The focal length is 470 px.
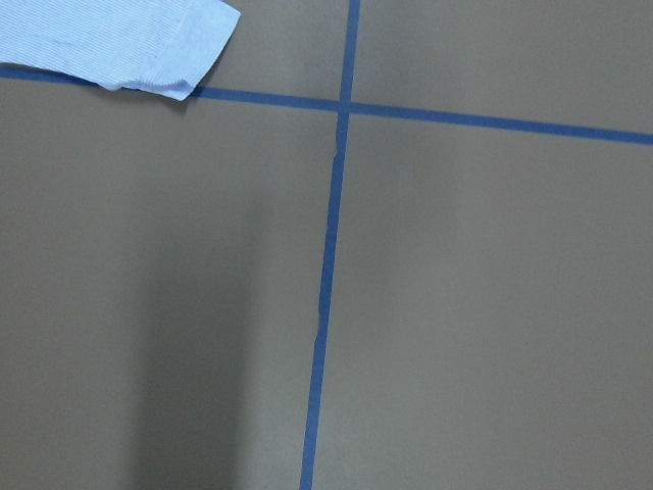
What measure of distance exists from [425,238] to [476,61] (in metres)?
0.169

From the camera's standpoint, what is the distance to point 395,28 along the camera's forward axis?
0.429 metres

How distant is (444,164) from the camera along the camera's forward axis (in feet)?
1.376

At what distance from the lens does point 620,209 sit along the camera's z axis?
16.54 inches

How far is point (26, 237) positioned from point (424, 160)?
1.157 ft

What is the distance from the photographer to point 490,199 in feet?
1.370

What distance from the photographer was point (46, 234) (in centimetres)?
40.5

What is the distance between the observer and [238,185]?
0.413 meters

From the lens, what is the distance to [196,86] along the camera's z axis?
0.413 metres

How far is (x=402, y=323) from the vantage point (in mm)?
406

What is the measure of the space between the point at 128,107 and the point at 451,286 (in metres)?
0.325

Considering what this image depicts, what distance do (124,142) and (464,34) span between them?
0.320 metres

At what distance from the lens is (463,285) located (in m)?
0.411

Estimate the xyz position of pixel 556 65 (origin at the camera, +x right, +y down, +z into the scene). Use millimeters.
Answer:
(209, -162, 430)

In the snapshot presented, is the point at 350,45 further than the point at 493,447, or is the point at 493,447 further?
the point at 350,45

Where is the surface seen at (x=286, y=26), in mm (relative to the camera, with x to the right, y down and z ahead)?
(-38, -197, 428)

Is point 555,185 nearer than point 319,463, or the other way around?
point 319,463

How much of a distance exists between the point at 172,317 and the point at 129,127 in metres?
0.172

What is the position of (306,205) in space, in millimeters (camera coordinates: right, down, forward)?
(-19, -33, 413)

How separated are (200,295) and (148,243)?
64mm

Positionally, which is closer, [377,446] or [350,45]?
[377,446]
